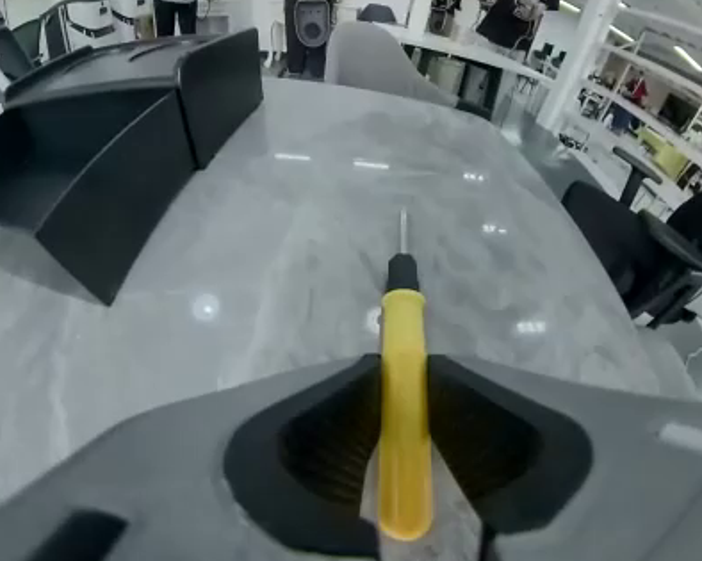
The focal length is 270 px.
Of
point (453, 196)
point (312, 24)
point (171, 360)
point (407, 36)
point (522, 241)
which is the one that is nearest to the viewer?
point (171, 360)

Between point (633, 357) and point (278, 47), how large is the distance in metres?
3.730

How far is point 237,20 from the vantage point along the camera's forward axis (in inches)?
84.28

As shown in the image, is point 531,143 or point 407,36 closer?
point 407,36

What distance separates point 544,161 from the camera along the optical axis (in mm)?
1933

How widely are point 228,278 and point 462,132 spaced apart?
0.282 metres

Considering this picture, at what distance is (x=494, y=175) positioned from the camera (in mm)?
214

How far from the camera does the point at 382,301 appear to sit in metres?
0.133

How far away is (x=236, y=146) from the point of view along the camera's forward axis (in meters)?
0.209

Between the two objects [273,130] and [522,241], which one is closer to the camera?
[522,241]

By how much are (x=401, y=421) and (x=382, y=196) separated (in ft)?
0.464

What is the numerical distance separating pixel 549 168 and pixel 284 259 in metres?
2.668

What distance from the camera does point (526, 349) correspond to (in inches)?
4.86

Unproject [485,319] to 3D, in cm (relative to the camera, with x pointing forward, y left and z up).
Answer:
(13.3, -7.0, -2.3)

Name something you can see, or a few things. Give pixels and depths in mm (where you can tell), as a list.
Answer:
- screwdriver (405, 389): 107 mm
- black container (100, 161)

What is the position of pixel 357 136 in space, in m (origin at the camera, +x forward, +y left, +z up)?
(0.234, -0.002, 0.137)

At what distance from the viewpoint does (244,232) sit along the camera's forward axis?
15.8cm

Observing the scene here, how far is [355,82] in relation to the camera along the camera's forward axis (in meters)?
0.545
